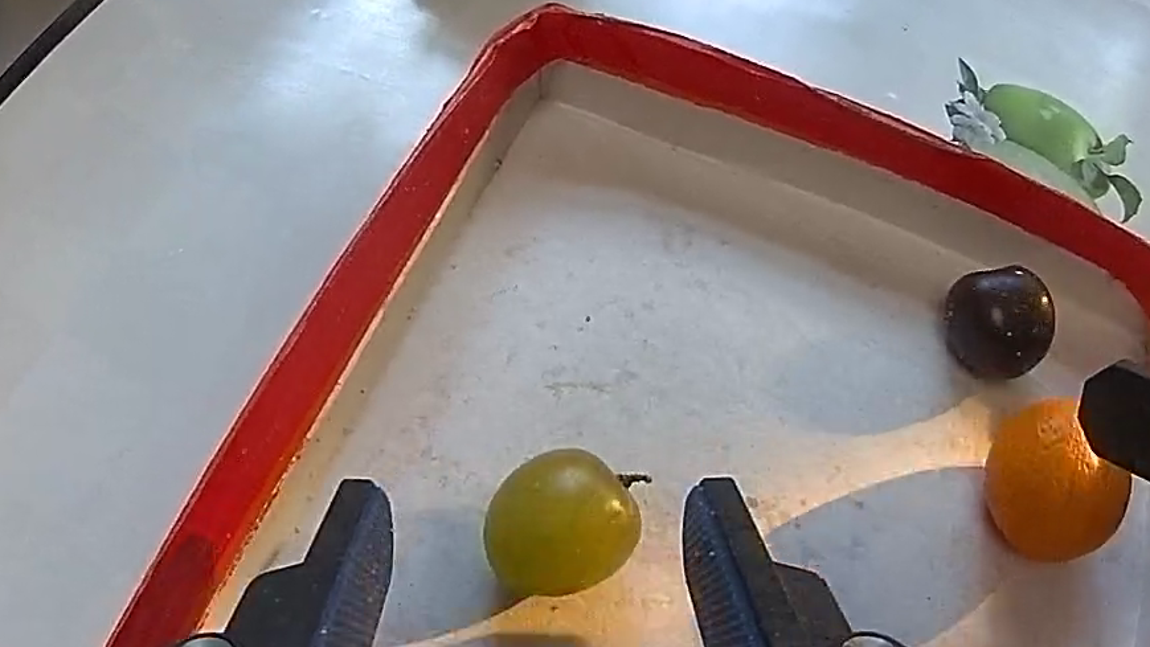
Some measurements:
- If a scanner bar swept this photo starting at its right side, which would it pass over sooner, the green fruit located at (564, 519) or the dark plum?
= the dark plum
- Using screen coordinates where y increases downward, is the dy needed to move a cursor from the dark plum to the green fruit located at (564, 519) negative or positive?
= positive
- Which side of the green fruit located at (564, 519) is the inner side, facing the dark plum, in the image, left or right?
= right
- Trimming the image upward from its lower edge, which of the green fruit located at (564, 519) or the dark plum is the first to be trimmed off?
= the green fruit
